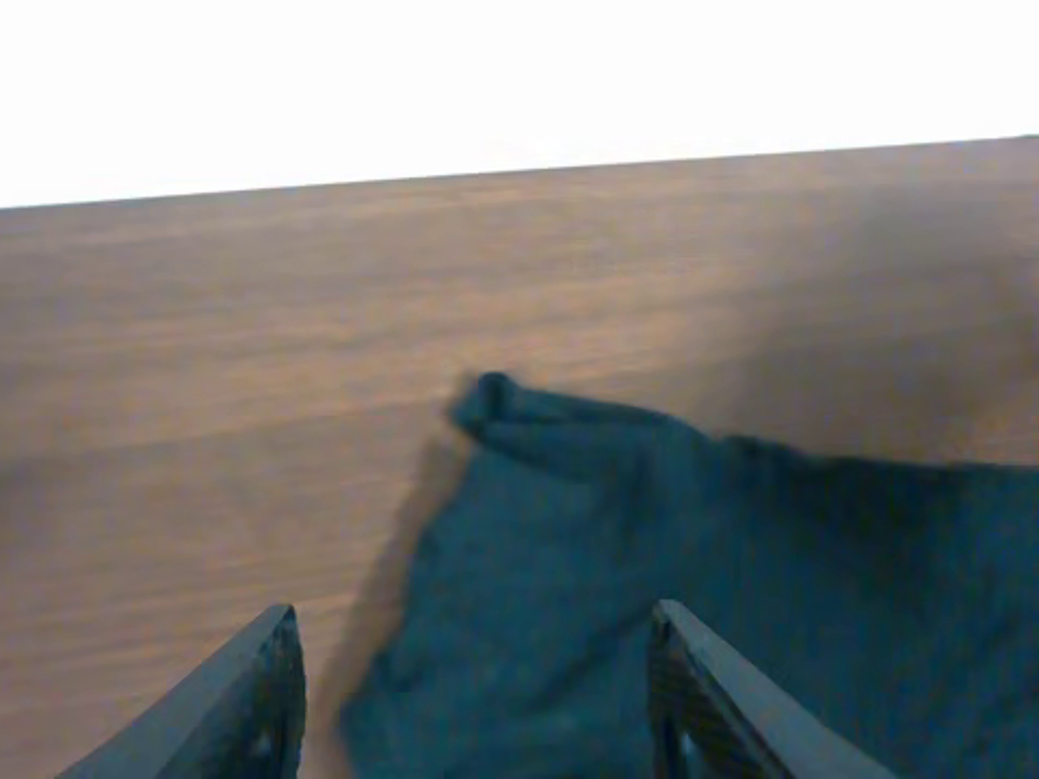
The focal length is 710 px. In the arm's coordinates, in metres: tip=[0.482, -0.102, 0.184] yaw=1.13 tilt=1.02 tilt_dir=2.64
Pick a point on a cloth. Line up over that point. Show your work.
Cloth: pixel (942, 596)
Where the gripper would land: (423, 759)
Offset right in the image ≈ 0.231 m
Offset up in the image ≈ 0.068 m
Image right, in the arm's axes = (cos(yaw), sin(yaw)) = (cos(1.13), sin(1.13)) = (0.427, 0.904)
Image up, in the arm's axes = (-sin(yaw), cos(yaw)) = (-0.904, 0.427)
Move = offset right * image right + offset up * image up = 0.231 * (0.427, 0.904) + 0.068 * (-0.904, 0.427) = (0.037, 0.238) m
Target = tip + move = (0.482, -0.102) + (0.037, 0.238) = (0.519, 0.136) m
Distance to move = sqrt(0.037^2 + 0.238^2) = 0.241 m
Lined up before moving (within 0.02 m)? 0.241 >= 0.02, so no
